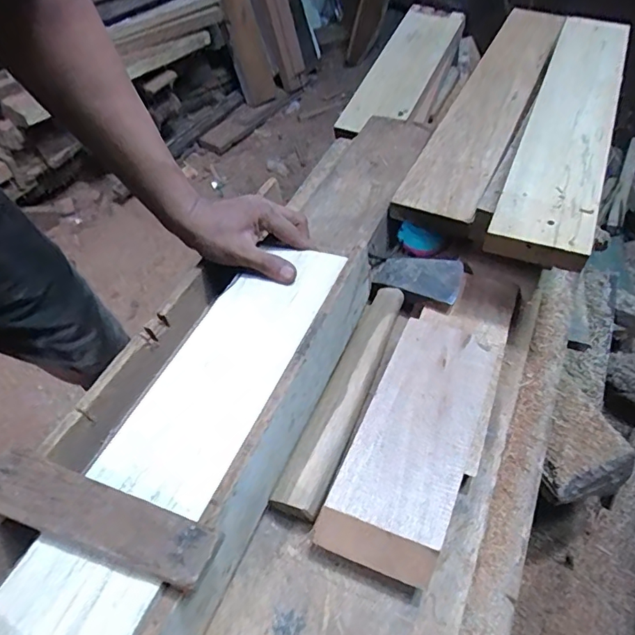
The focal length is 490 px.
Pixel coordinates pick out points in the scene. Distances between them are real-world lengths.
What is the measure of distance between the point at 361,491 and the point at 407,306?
268mm

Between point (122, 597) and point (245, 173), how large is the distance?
5.674ft

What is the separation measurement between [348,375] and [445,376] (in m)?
0.101

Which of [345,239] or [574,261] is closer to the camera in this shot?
[574,261]

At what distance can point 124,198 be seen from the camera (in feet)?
5.671

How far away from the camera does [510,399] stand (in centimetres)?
52.2

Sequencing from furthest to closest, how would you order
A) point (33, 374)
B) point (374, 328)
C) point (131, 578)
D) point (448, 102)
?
point (33, 374)
point (448, 102)
point (374, 328)
point (131, 578)

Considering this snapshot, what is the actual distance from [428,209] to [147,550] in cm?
49.1

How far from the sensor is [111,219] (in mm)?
1733

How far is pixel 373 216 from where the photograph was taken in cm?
63.5

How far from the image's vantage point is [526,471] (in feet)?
1.596

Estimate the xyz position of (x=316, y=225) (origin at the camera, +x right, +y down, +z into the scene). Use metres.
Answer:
(0.002, -0.114, 0.639)

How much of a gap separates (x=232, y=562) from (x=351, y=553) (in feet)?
0.330

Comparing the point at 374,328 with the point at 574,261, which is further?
the point at 374,328

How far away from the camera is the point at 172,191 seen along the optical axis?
523 millimetres

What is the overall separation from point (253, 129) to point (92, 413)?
175.6cm

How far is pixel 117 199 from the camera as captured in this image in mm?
1732

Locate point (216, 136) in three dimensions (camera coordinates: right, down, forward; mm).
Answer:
(-370, -682, 2011)

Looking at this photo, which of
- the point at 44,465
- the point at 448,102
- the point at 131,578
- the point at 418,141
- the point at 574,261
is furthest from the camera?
the point at 448,102

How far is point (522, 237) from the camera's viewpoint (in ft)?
1.655

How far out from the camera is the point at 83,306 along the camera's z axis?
2.280 ft

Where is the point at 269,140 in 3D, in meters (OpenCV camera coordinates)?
(-0.175, -0.678, 2.019)

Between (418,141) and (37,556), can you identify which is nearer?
(37,556)
